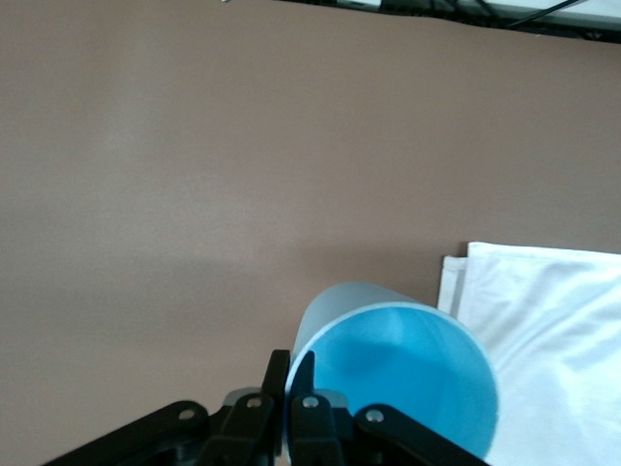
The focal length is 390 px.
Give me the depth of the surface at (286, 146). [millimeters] ~339 mm
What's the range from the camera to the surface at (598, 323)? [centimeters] ~32.5 cm
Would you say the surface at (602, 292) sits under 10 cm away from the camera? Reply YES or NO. NO
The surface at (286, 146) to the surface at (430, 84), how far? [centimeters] ~13.8 cm
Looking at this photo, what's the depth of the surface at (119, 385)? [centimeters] ~33.1 cm
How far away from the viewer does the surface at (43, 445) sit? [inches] ~13.0 in
